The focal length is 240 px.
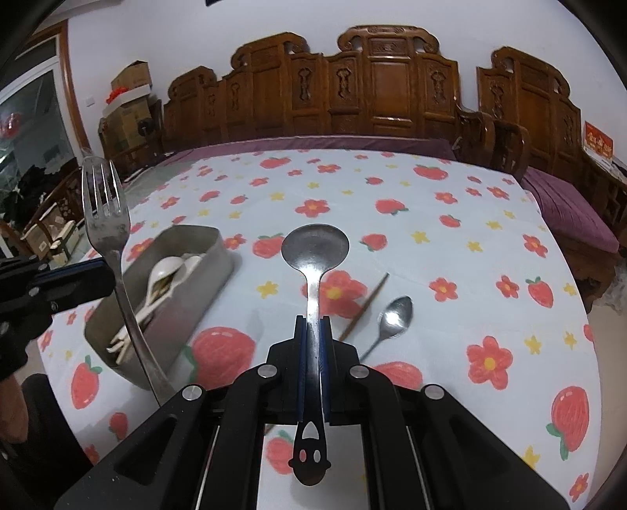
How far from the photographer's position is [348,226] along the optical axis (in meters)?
0.343

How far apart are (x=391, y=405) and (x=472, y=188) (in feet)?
1.611

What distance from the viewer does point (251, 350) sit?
21.9cm

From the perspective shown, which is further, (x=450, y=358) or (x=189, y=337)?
(x=189, y=337)

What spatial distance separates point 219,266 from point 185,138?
1803 millimetres

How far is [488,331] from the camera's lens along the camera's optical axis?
0.630 feet

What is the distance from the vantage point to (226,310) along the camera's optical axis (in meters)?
0.258

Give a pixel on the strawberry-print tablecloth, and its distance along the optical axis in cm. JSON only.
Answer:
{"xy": [431, 235], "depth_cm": 30.7}

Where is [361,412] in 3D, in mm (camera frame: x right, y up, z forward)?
(16, -49, 67)

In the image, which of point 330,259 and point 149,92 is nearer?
point 330,259

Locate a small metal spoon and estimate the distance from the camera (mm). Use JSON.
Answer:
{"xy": [396, 314], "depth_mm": 209}

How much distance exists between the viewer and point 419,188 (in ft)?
1.338

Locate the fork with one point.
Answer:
(104, 207)

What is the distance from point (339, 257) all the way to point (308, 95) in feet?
4.284

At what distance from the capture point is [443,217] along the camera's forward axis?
333 millimetres

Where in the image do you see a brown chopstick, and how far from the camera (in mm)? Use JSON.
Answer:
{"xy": [365, 306], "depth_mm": 240}

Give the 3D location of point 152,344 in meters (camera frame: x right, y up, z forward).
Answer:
(-0.152, -0.076, 0.184)

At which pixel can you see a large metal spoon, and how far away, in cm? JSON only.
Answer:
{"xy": [315, 244], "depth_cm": 15.3}

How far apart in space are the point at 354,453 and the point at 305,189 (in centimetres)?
41.9

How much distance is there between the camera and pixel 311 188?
0.444 metres

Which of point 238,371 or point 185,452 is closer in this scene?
point 185,452

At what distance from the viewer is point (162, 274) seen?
274 mm

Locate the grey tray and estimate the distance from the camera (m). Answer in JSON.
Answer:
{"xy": [195, 306], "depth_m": 0.242}
